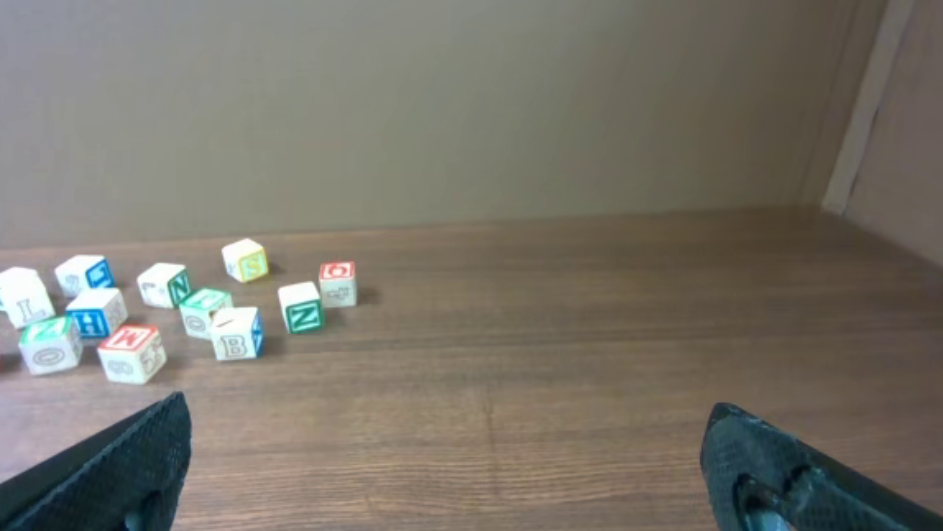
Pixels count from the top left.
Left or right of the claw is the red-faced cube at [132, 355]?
left
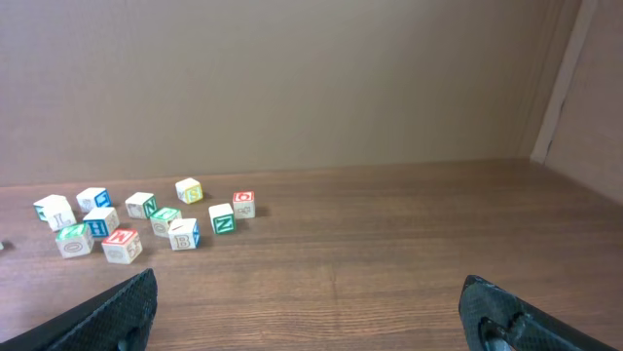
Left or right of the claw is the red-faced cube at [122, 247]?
left
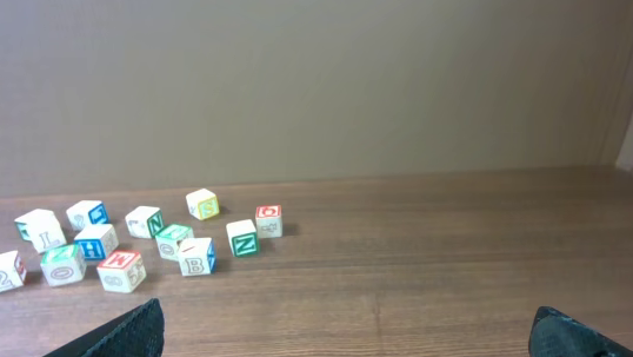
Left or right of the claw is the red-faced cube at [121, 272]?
left
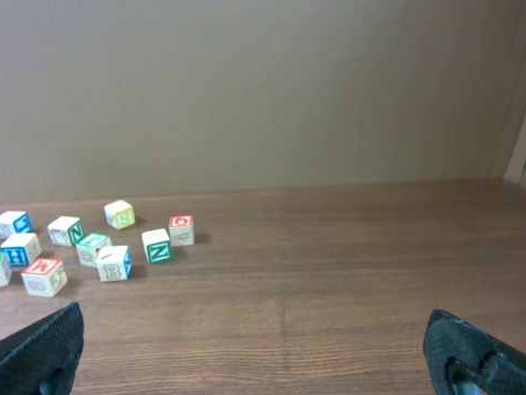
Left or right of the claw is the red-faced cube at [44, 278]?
left
